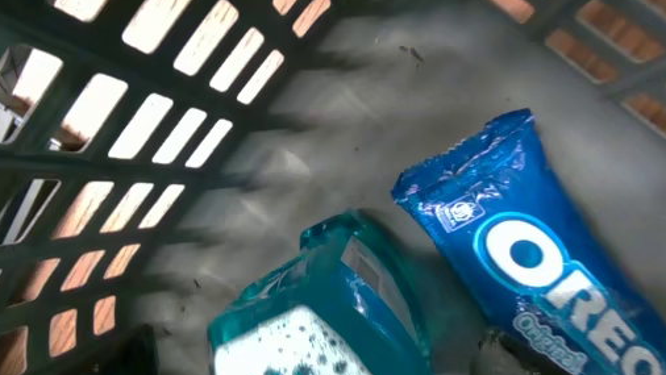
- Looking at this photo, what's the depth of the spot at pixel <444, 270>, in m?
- Around 0.193 m.
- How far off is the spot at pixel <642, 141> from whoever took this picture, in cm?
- Maybe 17.3 cm.
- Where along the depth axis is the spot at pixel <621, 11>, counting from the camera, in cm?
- Estimated at 12.8 cm.
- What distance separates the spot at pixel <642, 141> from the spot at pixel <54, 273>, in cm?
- 22.9 cm or so.
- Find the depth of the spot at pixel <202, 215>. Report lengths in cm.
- Roughly 20.4 cm from the viewpoint.
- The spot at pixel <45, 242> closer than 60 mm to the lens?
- No.
